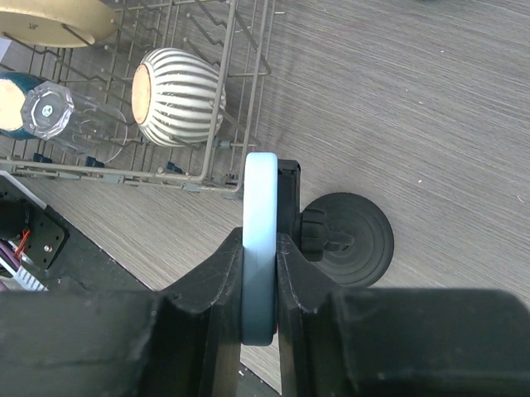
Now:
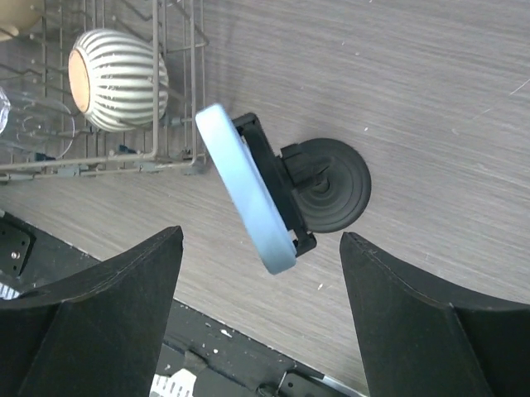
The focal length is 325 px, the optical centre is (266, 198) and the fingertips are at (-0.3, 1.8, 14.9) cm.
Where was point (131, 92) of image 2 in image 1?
[188, 111]
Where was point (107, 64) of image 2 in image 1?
[170, 82]
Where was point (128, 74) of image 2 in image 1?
[189, 94]
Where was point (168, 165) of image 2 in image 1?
[211, 188]
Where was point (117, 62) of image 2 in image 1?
[180, 81]
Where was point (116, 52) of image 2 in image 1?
[181, 72]
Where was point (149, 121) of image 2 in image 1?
[200, 141]
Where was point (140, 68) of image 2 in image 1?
[201, 89]
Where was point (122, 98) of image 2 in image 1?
[179, 117]
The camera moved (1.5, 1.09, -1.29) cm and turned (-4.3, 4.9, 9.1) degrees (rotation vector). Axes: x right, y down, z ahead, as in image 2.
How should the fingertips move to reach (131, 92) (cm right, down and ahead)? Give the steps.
Same point in image 1: (188, 111)
Lens distortion: small
Corrected for the turn = (188, 111) rotated by (4.3, -4.9, -9.1) degrees = (140, 98)
Shift in x = 140 - 131 = 9 px, too small to triangulate
Depth ≈ 31.0 cm
Right of the camera ≈ -13.0 cm
Down from the camera ≈ -10.2 cm
Offset = (right, down, depth) - fingertips = (-13.0, -10.2, 31.0) - (-0.3, 1.8, 14.9) = (-12.7, -12.0, 16.1) cm
Between the fingers? no
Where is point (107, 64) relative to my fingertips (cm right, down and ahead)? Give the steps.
Same point in image 1: (170, 82)
Lens distortion: small
Corrected for the turn = (170, 82) rotated by (4.3, -4.9, -9.1) degrees = (115, 70)
Shift in x = 115 - 107 = 8 px, too small to triangulate
Depth ≈ 29.6 cm
Right of the camera ≈ -14.7 cm
Down from the camera ≈ -12.4 cm
Offset = (right, down, depth) - fingertips = (-14.7, -12.4, 29.6) - (-0.3, 1.8, 14.9) = (-14.4, -14.2, 14.7) cm
Between the fingers? no
